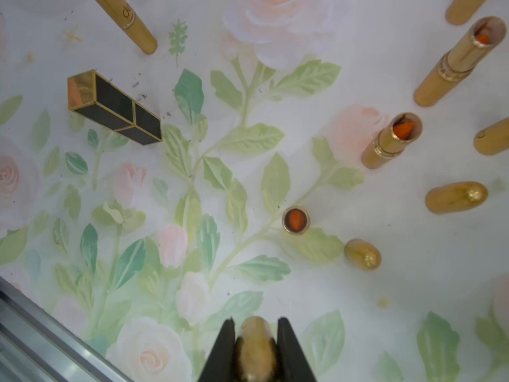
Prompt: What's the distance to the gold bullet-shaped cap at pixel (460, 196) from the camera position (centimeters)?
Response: ~13.9 cm

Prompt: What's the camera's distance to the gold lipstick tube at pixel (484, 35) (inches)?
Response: ~4.7 in

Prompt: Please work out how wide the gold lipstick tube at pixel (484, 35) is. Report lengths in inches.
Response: ~0.7 in

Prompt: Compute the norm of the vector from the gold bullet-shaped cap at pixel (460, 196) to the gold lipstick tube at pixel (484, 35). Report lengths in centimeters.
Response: ~8.4 cm

